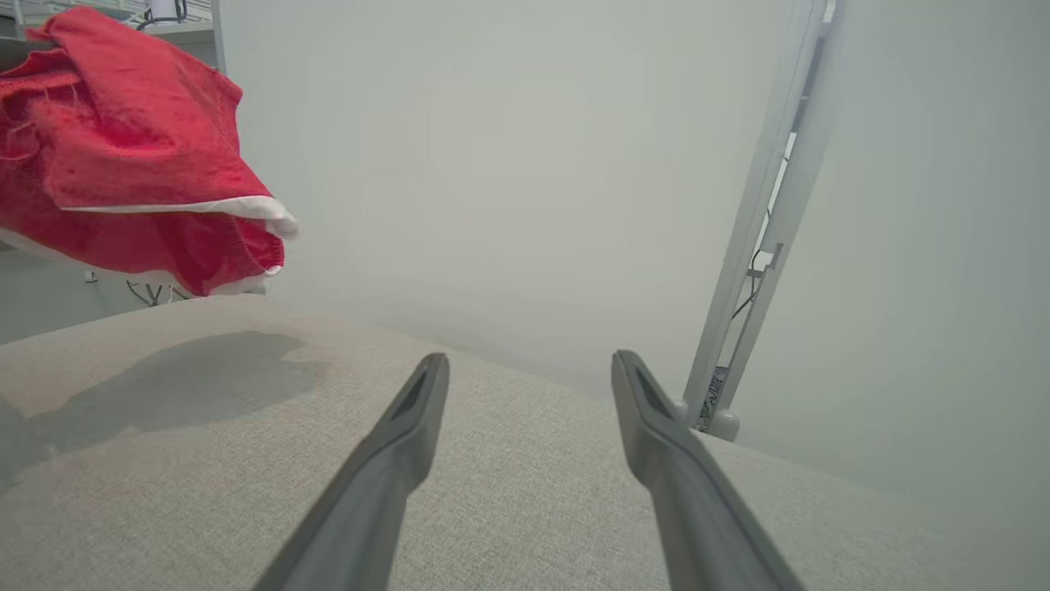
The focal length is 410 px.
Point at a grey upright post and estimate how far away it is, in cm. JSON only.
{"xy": [797, 189], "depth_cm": 49.6}
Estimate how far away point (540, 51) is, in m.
0.56
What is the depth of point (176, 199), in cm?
23.1
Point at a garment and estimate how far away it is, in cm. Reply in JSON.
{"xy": [131, 156], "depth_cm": 21.1}
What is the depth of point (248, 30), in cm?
73.8
